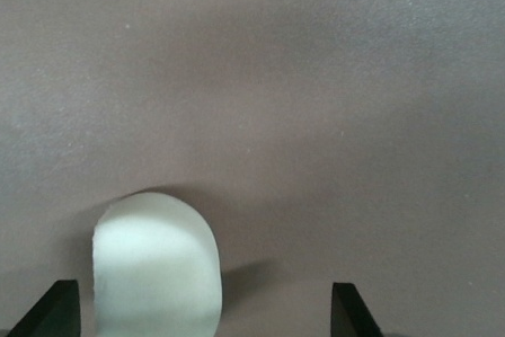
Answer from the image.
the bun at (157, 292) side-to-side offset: 1.5 centimeters left
